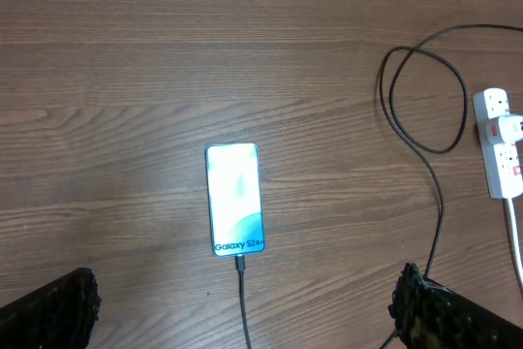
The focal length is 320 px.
### From the fingertips, how far forward (along the gripper axis) is the phone @ (232,159) (inches)? Use a full sentence.
The fingertips would draw level with the phone @ (232,159) after a forward move of 13.7 inches.

### Need the left-right offset of the phone @ (232,159) wrt the fingertips. Give it in inches. Use a full sentence.
With respect to the gripper tips, the lateral displacement of the phone @ (232,159) is 1.1 inches left.

